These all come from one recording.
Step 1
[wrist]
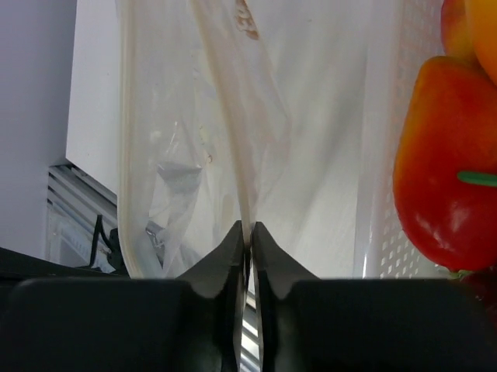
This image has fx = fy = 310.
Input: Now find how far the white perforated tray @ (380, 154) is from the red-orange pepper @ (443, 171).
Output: 0.033 metres.
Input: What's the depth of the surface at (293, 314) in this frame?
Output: 0.044 metres.
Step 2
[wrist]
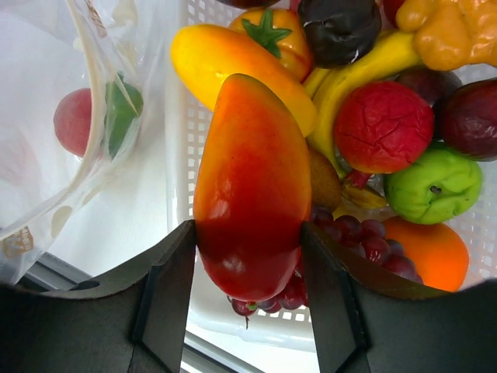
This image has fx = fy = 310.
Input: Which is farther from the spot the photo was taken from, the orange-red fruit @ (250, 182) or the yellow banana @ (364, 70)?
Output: The yellow banana.
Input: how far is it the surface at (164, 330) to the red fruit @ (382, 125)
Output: 0.175 metres.
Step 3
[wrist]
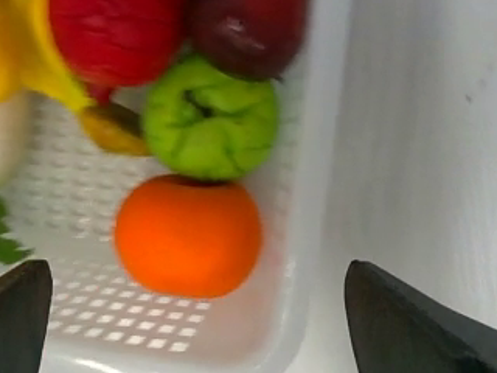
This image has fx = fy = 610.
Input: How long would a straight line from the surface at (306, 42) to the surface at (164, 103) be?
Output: 0.074 metres.
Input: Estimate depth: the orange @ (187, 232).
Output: 0.281 metres.
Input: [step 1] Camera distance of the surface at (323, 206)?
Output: 0.301 metres.
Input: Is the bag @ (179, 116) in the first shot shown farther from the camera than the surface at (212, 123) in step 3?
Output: Yes.
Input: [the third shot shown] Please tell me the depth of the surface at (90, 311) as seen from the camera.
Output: 0.294 metres.
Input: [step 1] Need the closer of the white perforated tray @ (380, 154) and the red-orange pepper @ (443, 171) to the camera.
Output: The red-orange pepper.
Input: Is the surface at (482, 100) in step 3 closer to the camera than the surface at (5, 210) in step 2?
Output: Yes.
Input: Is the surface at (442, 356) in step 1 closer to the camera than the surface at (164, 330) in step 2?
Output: Yes.
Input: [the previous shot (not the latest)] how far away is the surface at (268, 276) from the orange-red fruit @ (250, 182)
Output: 0.044 metres.
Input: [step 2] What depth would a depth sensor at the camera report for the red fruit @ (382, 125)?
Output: 0.197 metres.
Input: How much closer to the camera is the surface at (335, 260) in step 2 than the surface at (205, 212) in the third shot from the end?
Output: 0.288 metres.
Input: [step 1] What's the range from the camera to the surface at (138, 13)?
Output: 0.380 metres.
